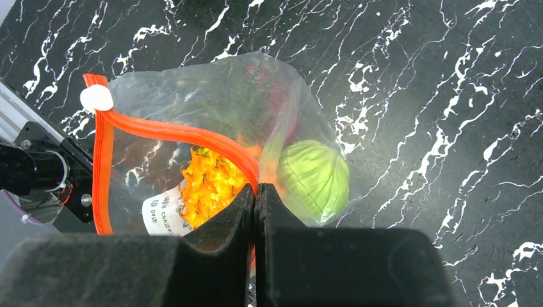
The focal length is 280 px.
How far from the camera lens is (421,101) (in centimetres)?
35.8

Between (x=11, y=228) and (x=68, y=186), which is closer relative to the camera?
(x=68, y=186)

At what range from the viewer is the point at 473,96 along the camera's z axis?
1.137ft

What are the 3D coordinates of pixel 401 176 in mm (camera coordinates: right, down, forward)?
(169, 27, 359)

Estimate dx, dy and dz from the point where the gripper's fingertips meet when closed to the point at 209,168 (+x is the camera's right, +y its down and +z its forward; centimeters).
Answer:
(-4.3, -0.7, 7.9)

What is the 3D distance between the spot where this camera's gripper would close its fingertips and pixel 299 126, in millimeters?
241

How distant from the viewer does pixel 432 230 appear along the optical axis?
35.0cm

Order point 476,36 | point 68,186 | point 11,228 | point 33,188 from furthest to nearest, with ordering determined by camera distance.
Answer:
point 11,228 → point 68,186 → point 33,188 → point 476,36

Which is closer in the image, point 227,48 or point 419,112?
point 419,112

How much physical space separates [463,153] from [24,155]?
570mm

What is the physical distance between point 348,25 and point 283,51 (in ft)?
0.311

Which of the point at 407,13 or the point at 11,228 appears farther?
the point at 11,228

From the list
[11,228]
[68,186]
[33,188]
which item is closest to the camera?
[33,188]

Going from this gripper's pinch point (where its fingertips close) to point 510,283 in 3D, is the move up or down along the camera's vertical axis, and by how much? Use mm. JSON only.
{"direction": "down", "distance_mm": 136}

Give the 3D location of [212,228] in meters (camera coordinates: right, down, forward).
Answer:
(-0.018, 0.022, 0.086)

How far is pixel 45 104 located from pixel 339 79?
48.5cm

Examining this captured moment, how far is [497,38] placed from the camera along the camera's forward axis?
34.3 cm

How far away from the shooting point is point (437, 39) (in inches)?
14.03

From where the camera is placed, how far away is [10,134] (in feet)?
1.568

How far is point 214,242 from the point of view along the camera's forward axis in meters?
0.073

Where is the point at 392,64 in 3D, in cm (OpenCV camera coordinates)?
(15.9, -12.2, 36.6)

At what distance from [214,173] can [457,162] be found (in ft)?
1.004

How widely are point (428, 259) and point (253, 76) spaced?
378 mm

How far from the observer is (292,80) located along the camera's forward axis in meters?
0.386

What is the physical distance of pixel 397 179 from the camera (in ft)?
1.182

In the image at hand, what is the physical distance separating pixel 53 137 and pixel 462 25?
63.5cm

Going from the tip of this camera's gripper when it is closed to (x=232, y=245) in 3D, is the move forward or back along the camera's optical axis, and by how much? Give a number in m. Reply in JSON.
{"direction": "back", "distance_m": 0.080}
